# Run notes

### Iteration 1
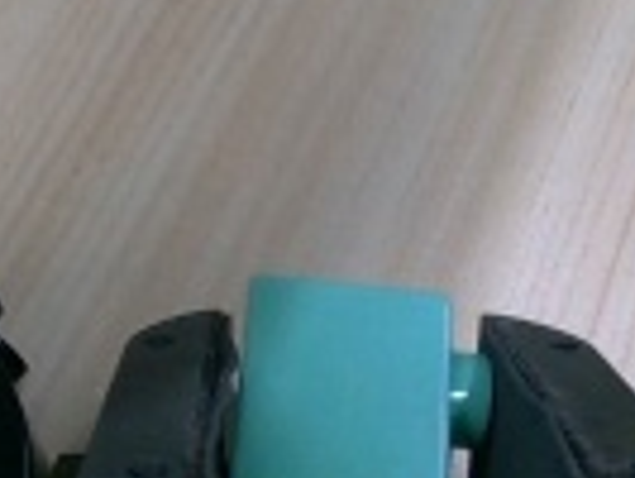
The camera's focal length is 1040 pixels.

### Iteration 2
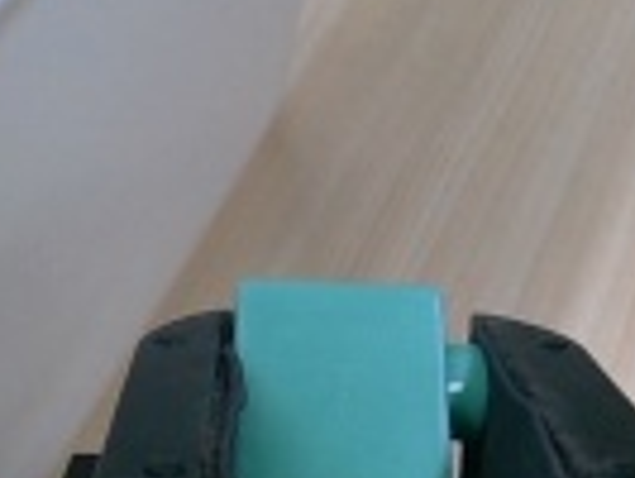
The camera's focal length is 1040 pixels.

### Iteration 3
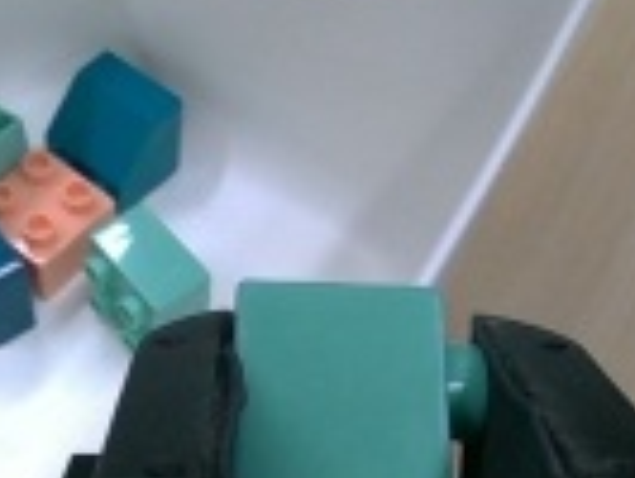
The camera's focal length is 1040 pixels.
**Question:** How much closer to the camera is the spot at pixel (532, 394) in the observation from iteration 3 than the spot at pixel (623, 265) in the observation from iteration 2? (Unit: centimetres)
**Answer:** 20.3 cm.

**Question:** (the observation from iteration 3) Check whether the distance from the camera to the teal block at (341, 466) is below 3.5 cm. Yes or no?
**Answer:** No.

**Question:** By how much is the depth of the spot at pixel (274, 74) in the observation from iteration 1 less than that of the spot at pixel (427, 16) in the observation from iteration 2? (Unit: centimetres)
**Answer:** 17.6 cm.

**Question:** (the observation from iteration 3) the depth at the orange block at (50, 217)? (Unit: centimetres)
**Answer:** Approx. 29.4 cm.

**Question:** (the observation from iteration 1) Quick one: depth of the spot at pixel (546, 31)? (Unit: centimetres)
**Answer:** Approx. 15.4 cm.

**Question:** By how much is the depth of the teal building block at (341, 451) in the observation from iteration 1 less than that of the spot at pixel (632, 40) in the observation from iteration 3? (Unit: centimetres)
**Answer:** 32.5 cm.

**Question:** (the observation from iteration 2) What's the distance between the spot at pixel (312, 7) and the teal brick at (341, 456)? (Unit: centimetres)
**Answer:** Approx. 25.2 cm.

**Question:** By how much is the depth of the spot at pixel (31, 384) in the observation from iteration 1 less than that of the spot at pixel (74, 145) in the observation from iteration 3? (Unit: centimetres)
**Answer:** 19.6 cm.

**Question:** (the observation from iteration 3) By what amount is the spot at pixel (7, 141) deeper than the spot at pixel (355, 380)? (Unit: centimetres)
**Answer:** Approx. 21.2 cm.

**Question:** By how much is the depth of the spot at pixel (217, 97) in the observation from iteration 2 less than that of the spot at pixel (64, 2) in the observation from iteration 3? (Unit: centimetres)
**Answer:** 10.4 cm.

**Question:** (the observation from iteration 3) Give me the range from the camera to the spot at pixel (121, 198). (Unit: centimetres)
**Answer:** Approx. 31.8 cm.

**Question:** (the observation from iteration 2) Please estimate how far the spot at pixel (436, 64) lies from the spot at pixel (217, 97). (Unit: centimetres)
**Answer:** Approx. 11.2 cm.

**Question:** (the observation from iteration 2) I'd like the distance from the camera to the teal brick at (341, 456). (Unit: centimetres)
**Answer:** Approx. 8.2 cm.

